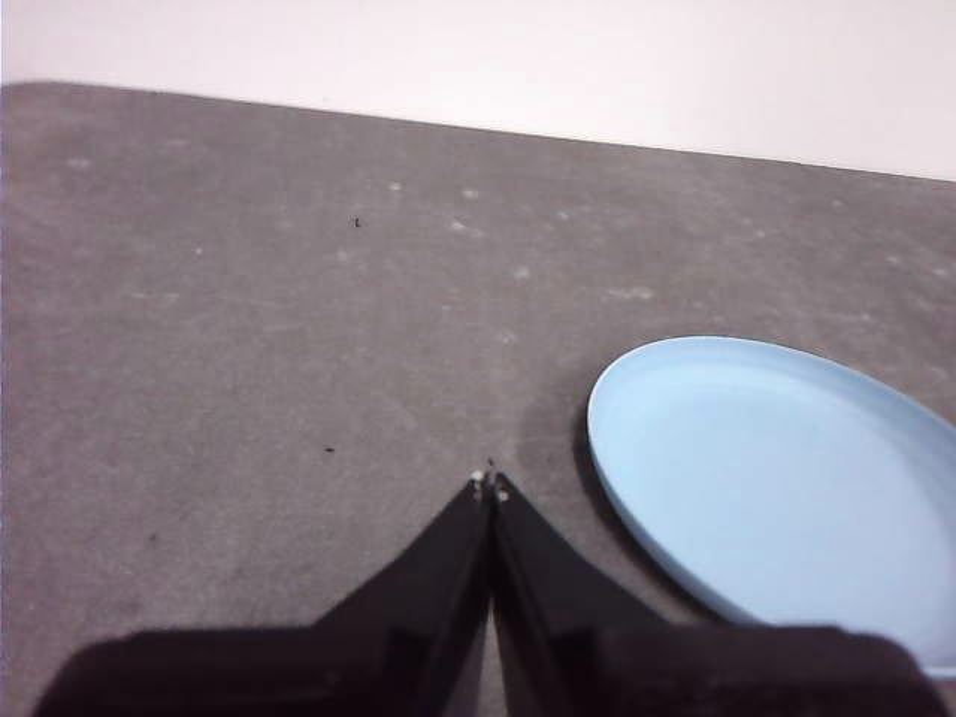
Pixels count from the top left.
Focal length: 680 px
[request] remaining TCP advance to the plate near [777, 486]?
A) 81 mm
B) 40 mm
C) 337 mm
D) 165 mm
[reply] D) 165 mm
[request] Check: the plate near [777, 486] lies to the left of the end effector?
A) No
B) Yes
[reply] A) No
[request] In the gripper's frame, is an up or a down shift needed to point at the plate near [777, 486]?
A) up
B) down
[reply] B) down
